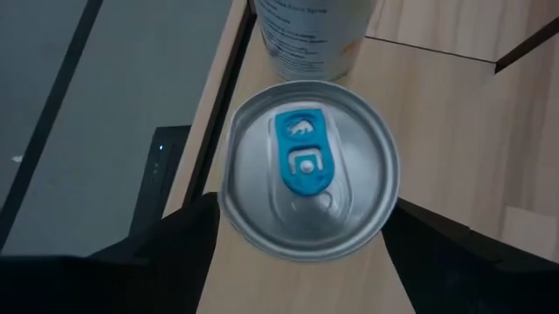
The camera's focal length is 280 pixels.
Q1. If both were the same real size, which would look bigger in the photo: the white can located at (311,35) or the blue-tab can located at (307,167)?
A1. the blue-tab can

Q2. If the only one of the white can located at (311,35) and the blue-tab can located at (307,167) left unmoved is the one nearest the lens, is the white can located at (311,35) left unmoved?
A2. no

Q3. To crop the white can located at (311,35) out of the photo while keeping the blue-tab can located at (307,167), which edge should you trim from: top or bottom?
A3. top

